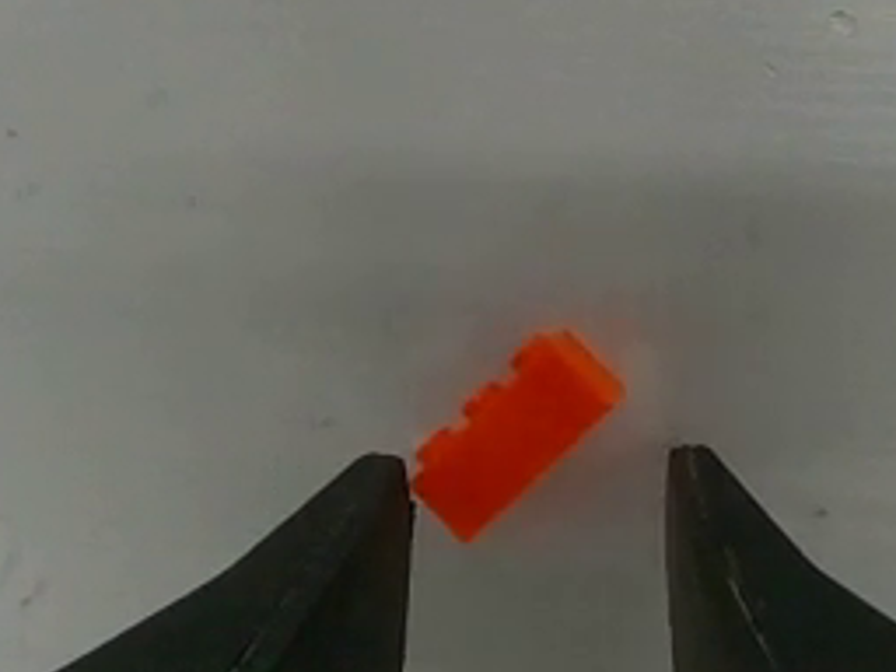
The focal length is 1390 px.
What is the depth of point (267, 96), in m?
0.156
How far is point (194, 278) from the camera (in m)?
0.162
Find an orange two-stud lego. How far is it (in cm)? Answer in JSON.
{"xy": [533, 414], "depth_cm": 15.1}
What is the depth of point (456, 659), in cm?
16.5
